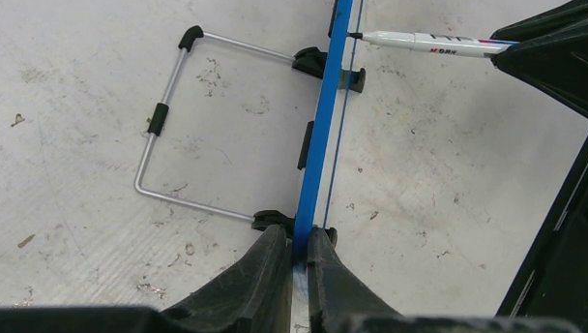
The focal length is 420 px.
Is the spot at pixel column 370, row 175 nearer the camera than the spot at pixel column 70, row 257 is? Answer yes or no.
No.
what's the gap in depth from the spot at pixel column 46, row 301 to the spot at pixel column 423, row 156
Just about 12.2 cm.
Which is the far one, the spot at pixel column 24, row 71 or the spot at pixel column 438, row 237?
Probably the spot at pixel column 438, row 237.
